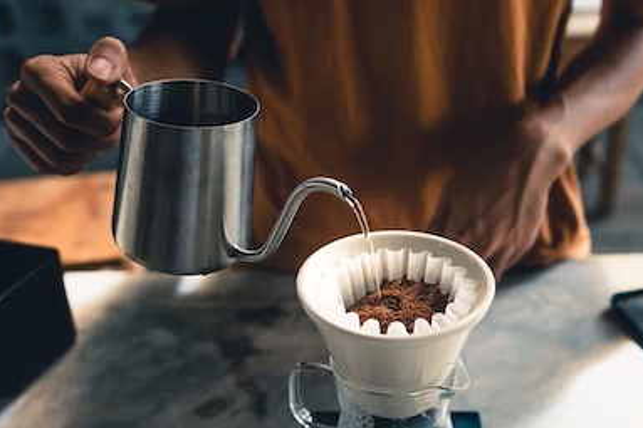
Using depth, how far is the spot at <345, 57> from the white ceramic dripper at <383, 348>, in m?
Around 0.375 meters.
Relative to the camera, is the stainless steel kettle at <195, 178> farther off than the spot at <380, 197>?
No
Which object lies further away from the lens, the white ceramic dripper or the spot at <313, 71>?
The farther one is the spot at <313, 71>.
How far back from the lens is the spot at <345, 57>, in m?
Maybe 1.006 meters.
distance from camera to the spot at <360, 338>, in m?
The camera is 0.706 meters from the spot at <360, 338>.
